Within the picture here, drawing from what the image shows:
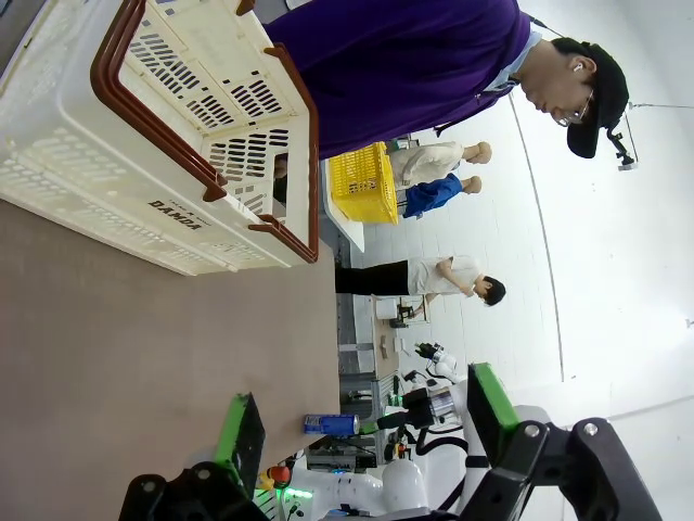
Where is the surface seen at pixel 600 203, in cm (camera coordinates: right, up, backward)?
(232.5, 58.3, -296.0)

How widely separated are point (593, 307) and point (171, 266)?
11.367 ft

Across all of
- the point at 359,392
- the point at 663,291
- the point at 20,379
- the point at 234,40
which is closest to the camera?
the point at 20,379

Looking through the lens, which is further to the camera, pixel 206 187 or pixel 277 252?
pixel 277 252

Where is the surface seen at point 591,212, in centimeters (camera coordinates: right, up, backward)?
(223.3, 50.2, -298.5)

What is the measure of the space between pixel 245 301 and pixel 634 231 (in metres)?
3.58

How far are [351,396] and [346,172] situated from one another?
1147 millimetres

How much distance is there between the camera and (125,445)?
0.33 meters

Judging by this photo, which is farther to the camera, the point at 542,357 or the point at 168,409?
the point at 542,357

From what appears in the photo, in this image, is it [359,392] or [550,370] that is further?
[550,370]

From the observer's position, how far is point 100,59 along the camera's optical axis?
5.88 inches

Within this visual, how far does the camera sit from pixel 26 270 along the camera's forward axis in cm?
24.7

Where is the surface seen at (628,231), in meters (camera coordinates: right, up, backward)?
(2.577, 0.331, -2.852)

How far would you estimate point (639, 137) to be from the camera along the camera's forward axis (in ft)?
9.29

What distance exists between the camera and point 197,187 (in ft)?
0.83

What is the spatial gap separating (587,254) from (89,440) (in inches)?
141.97

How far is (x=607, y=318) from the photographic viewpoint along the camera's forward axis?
9.388 ft

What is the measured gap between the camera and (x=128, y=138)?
18.7 centimetres

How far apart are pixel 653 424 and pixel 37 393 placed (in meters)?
4.16

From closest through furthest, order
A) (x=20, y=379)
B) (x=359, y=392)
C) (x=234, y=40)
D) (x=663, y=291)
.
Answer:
(x=20, y=379) → (x=234, y=40) → (x=359, y=392) → (x=663, y=291)

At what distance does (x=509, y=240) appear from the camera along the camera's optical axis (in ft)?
10.58

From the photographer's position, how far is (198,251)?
383mm

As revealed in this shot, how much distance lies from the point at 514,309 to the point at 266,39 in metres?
3.24
